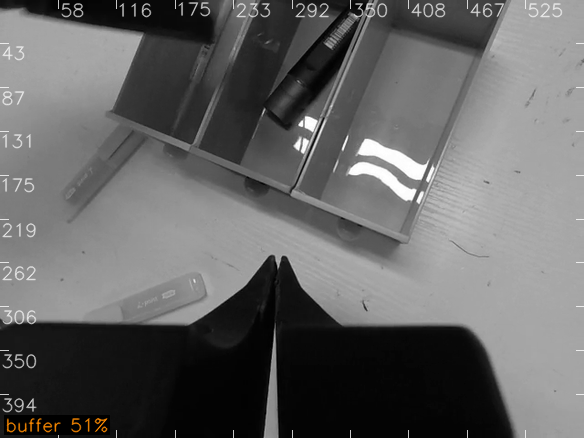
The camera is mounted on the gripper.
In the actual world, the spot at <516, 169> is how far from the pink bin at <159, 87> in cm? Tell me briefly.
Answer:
Approximately 27.9 cm.
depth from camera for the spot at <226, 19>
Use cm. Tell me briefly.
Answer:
It's roughly 31.4 cm from the lens.
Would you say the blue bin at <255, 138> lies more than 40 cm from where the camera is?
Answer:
nope
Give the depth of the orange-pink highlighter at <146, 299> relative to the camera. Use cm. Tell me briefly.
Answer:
30.3 cm.
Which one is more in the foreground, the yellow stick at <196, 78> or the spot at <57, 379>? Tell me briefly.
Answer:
Closer: the spot at <57, 379>
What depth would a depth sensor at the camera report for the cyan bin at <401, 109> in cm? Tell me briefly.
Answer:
Somewhere near 27.5 cm.
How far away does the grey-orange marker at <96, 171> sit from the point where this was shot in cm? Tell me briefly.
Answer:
Approximately 32.6 cm.
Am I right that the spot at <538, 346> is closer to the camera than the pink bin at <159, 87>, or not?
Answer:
yep
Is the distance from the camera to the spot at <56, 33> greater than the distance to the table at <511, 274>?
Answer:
yep
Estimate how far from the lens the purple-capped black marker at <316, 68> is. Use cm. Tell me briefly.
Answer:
Estimated at 27.7 cm.
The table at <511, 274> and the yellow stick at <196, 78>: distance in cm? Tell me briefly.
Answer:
Roughly 29.8 cm in a straight line.
